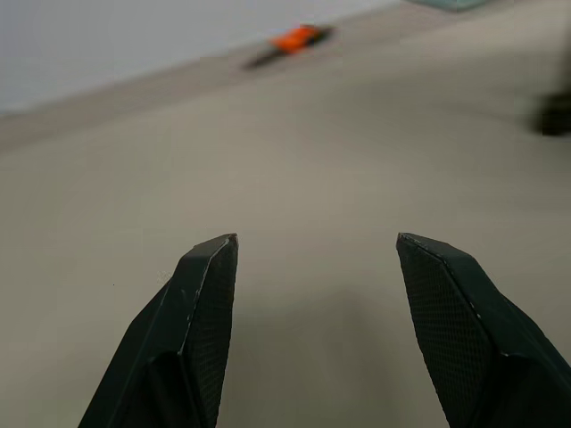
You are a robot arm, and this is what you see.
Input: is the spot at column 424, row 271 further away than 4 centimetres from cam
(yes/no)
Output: Yes
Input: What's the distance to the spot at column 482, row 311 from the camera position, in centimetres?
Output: 6.4 centimetres
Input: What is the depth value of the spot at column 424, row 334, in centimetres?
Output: 8.4 centimetres
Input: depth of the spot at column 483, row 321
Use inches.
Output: 2.4 inches
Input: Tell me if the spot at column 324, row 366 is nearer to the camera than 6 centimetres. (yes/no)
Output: No
